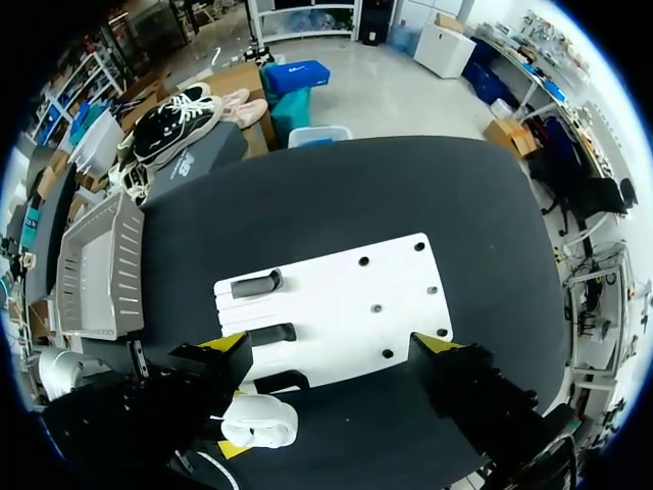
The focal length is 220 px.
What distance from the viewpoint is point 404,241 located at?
277 mm

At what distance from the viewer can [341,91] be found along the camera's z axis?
1371 millimetres

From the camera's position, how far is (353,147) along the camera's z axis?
321 millimetres

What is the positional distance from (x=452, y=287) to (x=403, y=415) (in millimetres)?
200

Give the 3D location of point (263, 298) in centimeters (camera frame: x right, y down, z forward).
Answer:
(-8.4, 5.3, 25.7)

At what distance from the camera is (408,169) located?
1.030 ft

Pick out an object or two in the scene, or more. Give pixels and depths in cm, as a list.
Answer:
- board (347,296): 26.0 cm
- case (262,423): 8.9 cm

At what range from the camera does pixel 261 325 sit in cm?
25.0

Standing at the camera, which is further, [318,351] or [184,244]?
[184,244]

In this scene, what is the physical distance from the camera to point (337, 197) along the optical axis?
29.8cm

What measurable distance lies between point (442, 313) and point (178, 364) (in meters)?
0.290

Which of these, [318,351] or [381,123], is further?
[381,123]

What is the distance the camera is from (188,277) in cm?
26.7

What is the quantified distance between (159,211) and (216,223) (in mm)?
142

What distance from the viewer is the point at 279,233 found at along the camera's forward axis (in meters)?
0.284

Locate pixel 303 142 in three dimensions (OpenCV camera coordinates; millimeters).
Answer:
(-141, -584, 987)

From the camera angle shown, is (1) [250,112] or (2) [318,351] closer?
(2) [318,351]

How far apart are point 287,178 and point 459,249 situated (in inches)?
11.12
